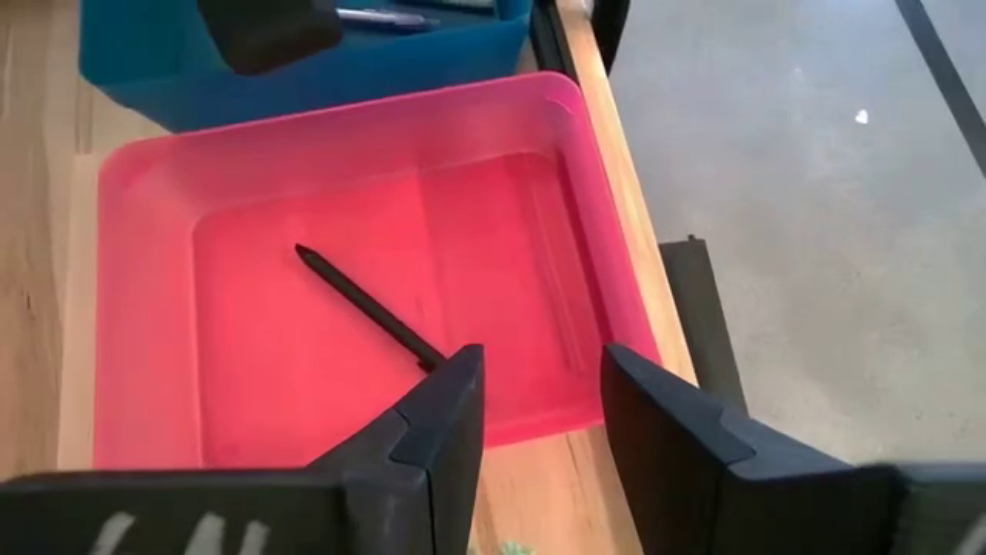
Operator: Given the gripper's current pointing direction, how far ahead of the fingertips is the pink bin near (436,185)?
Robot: ~23.5 cm.
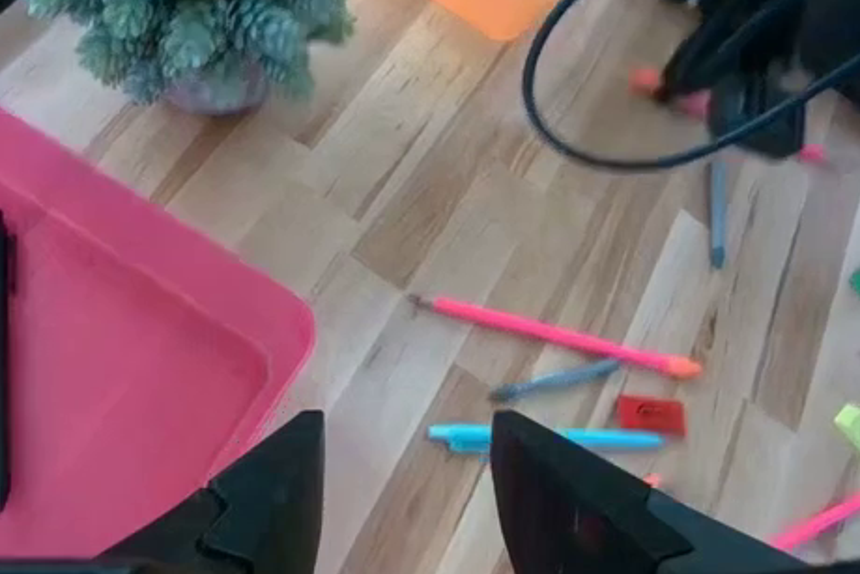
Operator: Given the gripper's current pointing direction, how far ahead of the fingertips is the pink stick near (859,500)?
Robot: ~22.5 cm.
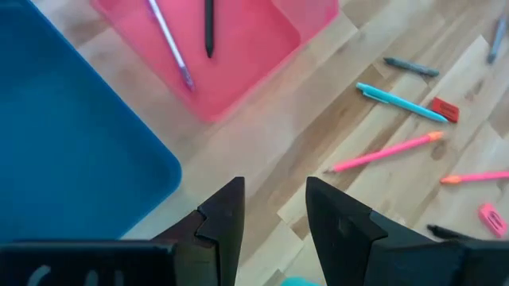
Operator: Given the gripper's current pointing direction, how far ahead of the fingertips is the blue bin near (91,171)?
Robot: ~12.8 cm.
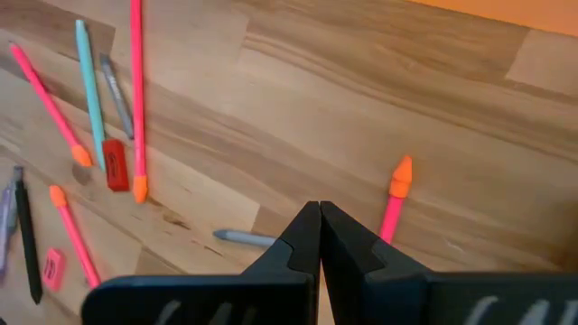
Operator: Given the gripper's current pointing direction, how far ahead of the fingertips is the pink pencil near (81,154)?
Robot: ~17.7 cm.
